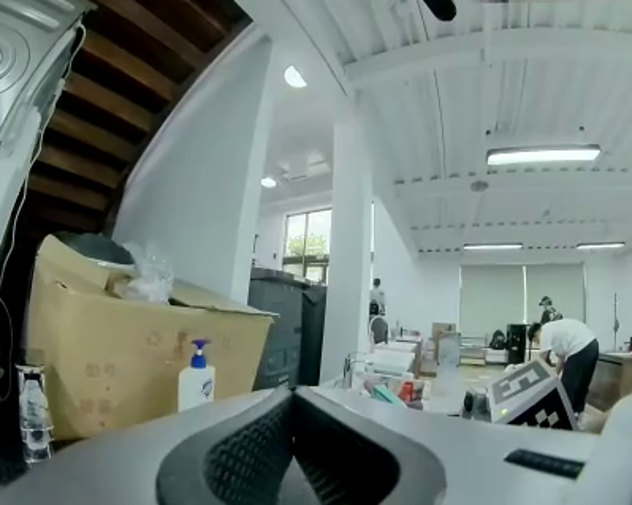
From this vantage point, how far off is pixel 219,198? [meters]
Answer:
1.02
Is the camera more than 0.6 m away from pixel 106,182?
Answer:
Yep.
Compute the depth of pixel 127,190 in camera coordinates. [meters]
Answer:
1.83
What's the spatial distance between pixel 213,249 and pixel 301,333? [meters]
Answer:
0.93
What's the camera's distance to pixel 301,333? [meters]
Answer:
1.60
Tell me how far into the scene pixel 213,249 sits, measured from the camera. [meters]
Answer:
0.95
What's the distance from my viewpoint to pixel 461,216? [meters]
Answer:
4.19
